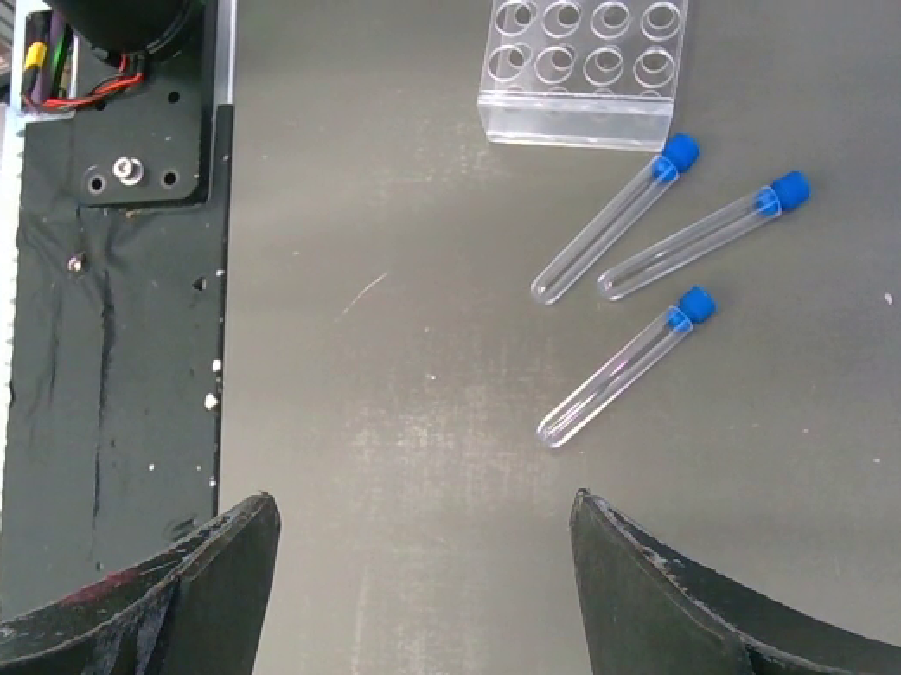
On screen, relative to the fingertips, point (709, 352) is higher.
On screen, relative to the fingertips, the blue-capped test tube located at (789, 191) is higher.
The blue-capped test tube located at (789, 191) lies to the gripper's right.
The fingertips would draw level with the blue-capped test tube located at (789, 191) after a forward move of 15.7cm.
